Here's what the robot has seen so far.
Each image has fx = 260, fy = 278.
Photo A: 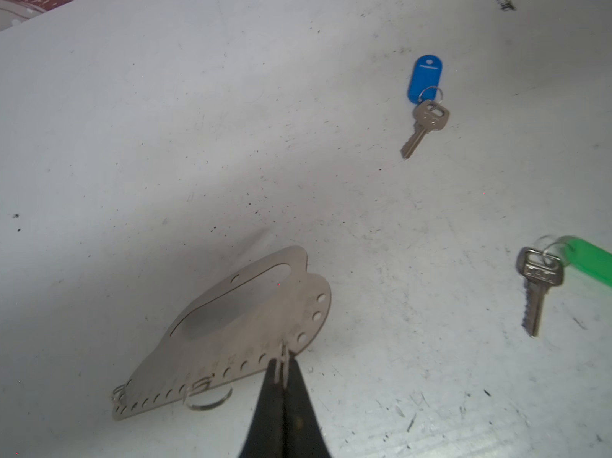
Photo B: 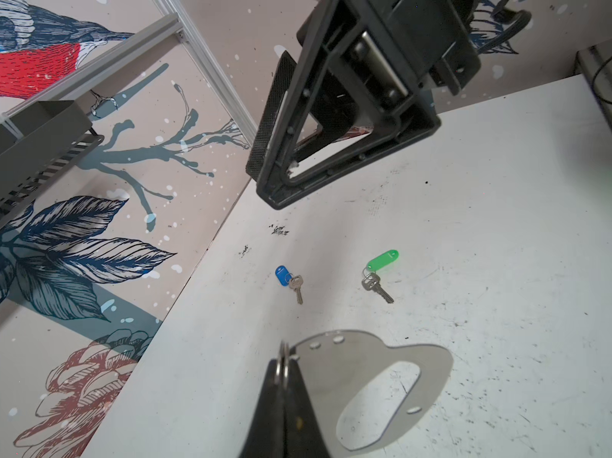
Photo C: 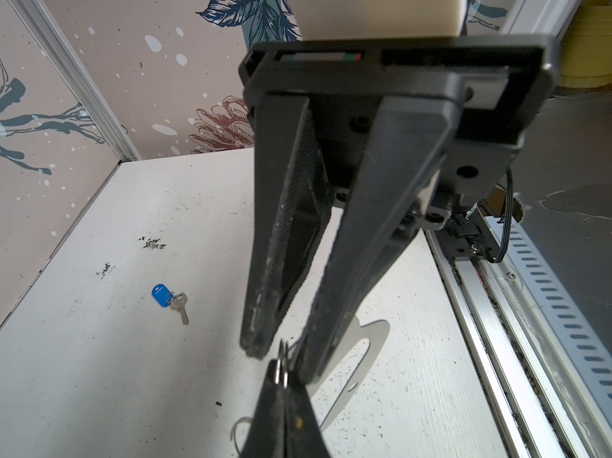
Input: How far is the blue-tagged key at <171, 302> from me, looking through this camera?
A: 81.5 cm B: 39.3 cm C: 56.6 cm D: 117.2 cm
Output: B
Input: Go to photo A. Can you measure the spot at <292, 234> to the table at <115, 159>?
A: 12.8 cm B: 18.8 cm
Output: B
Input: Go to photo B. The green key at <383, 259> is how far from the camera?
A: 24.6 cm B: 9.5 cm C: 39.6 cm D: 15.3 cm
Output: C
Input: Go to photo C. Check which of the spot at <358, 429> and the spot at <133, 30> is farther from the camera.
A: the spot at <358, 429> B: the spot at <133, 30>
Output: B
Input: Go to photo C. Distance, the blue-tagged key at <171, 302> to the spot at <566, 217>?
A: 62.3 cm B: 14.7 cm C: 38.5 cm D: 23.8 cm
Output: A
